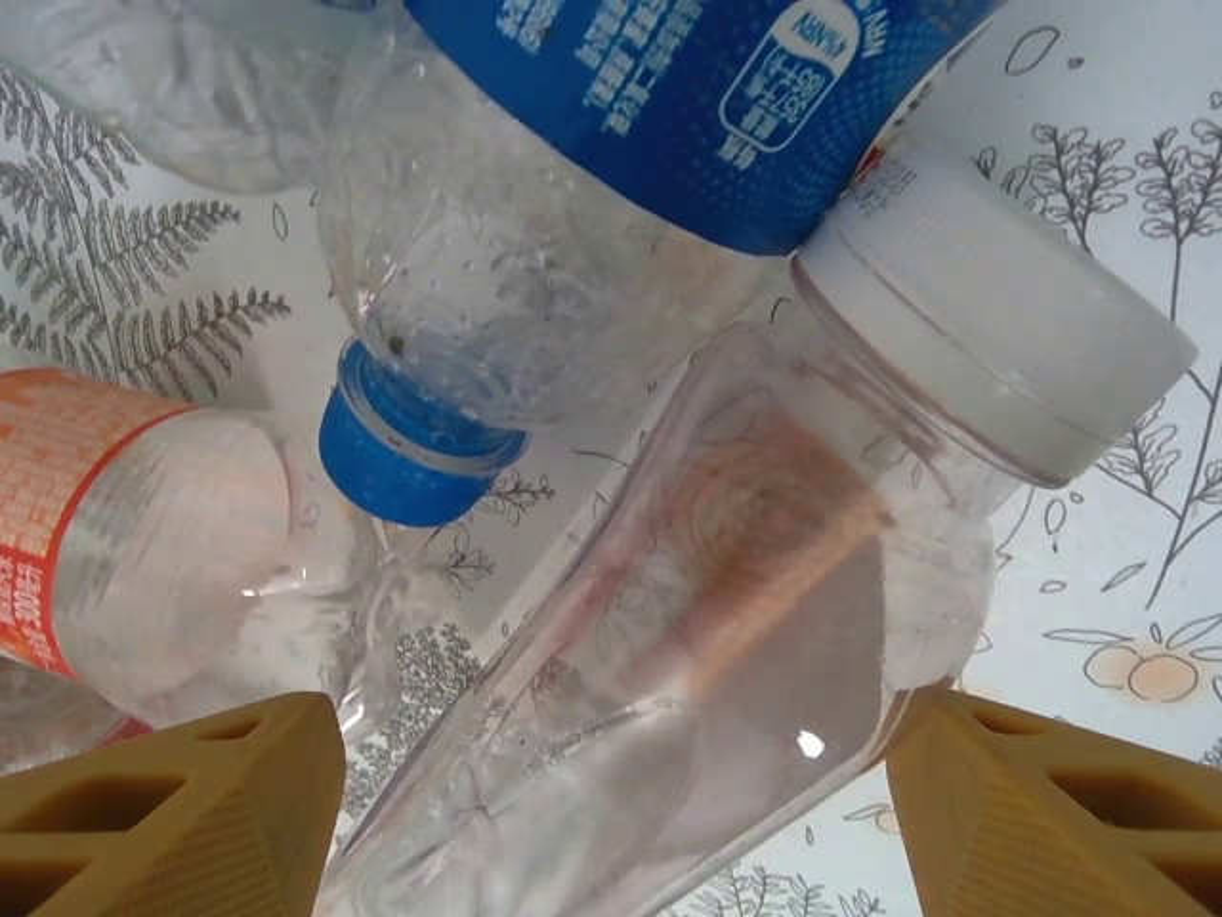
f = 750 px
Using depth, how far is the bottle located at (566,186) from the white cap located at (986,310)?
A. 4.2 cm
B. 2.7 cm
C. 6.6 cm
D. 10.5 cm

A. 4.2 cm

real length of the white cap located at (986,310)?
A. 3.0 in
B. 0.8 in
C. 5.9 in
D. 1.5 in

D. 1.5 in

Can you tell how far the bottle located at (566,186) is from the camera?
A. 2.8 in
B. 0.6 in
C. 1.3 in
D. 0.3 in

A. 2.8 in

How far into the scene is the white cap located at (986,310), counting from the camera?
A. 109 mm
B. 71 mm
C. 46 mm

B. 71 mm

